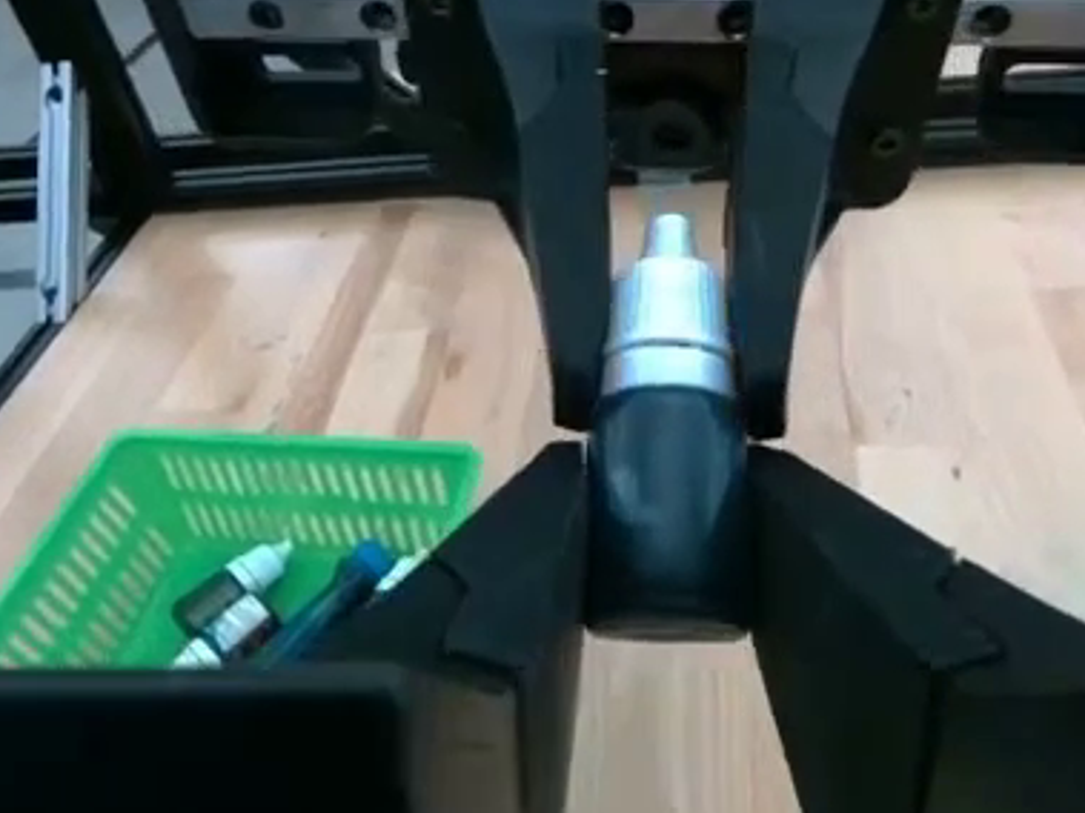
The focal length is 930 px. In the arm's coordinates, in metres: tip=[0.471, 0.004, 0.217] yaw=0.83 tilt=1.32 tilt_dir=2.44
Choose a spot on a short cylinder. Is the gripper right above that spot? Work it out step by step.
Short cylinder: at (668, 362)
Going straight down, the gripper lands at: (659, 477)
Gap right in the image ≈ 0.001 m
Gap up in the image ≈ 0.000 m
Image right, in the arm's axes = (cos(yaw), sin(yaw)) = (cos(0.83), sin(0.83)) = (0.675, 0.738)
Image up, in the arm's axes = (-sin(yaw), cos(yaw)) = (-0.738, 0.675)
Move = gap right × image right + gap up × image up = 0.001 × (0.675, 0.738) + 0.000 × (-0.738, 0.675) = (0.001, 0.001) m
Target = tip + move = (0.471, 0.004) + (0.001, 0.001) = (0.472, 0.005) m
Length of the move = √(0.001² + 0.001²) = 0.001 m
Lined up (within 0.02 m)? 0.001 < 0.02, so yes
